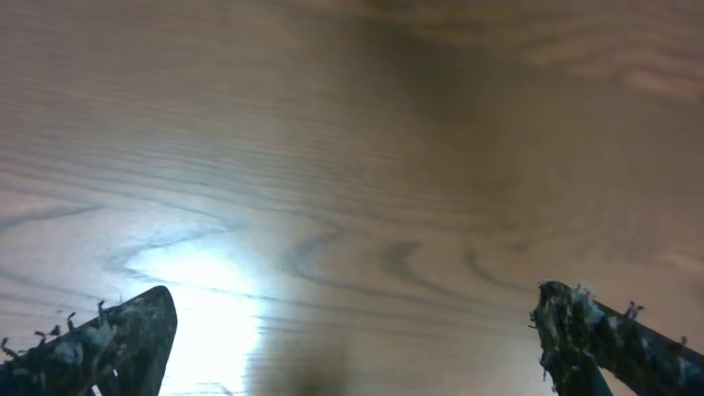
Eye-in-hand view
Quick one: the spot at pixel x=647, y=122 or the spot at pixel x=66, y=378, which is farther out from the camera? The spot at pixel x=647, y=122 is further away.
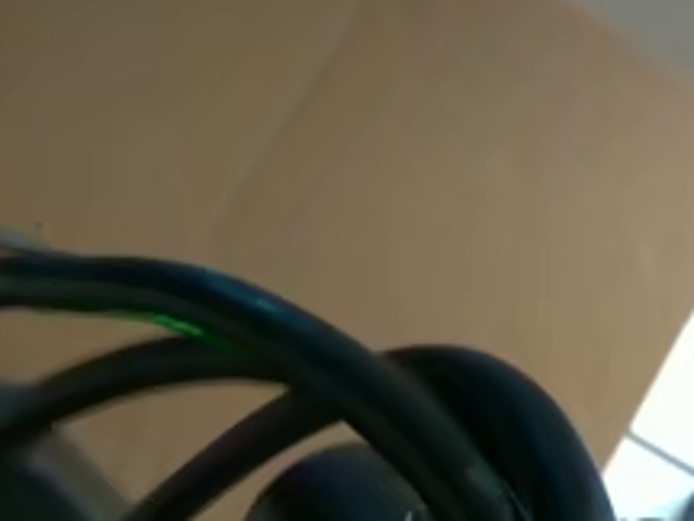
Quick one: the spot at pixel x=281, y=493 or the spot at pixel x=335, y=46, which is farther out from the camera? The spot at pixel x=335, y=46 is further away.
